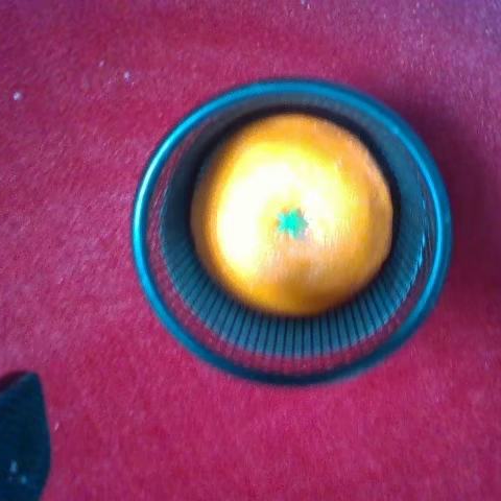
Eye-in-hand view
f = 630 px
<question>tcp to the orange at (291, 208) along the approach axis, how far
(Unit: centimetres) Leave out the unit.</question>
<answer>9.5</answer>
